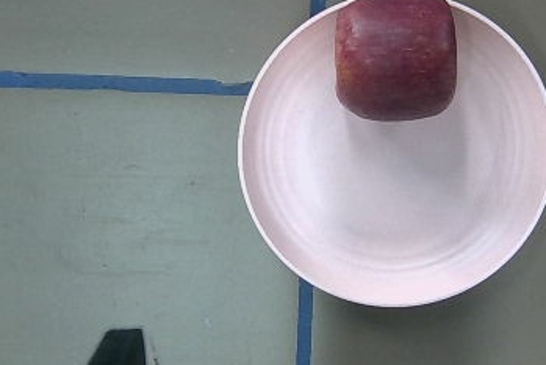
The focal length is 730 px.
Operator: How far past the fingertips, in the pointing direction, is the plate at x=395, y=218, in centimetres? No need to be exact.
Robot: about 32 cm
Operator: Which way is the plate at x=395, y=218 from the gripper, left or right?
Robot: right
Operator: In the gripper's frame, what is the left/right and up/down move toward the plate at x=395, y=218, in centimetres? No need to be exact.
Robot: 4 cm to the right, 6 cm down
